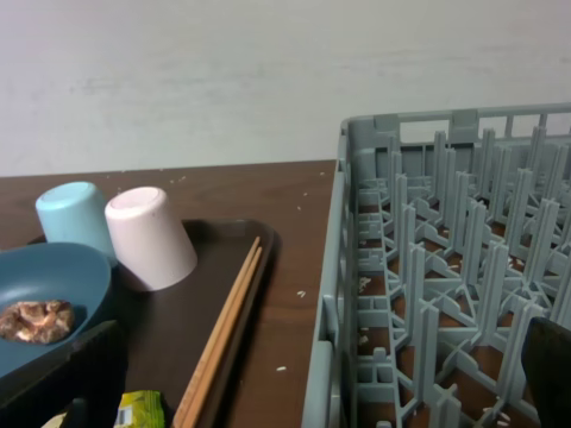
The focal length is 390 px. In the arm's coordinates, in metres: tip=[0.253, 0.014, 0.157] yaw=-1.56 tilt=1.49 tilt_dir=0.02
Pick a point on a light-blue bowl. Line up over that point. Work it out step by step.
Light-blue bowl: at (43, 271)
Where the gripper would land: below the image
Error right in the image ≈ -0.291 m
Error up in the image ≈ 0.227 m
Image right, in the arm's axes = (cos(yaw), sin(yaw)) = (cos(-1.56), sin(-1.56)) = (0.011, -1.000)
Image up, in the arm's axes = (-sin(yaw), cos(yaw)) = (1.000, 0.011)
Move = error right × image right + error up × image up = -0.291 × (0.011, -1.000) + 0.227 × (1.000, 0.011) = (0.224, 0.293) m
New position = tip + move = (0.253, 0.014) + (0.224, 0.293) = (0.477, 0.307) m
Distance to move = √(0.224² + 0.293²) = 0.369 m
Lined up to begin with (within 0.02 m)? 0.369 ≥ 0.02, so no
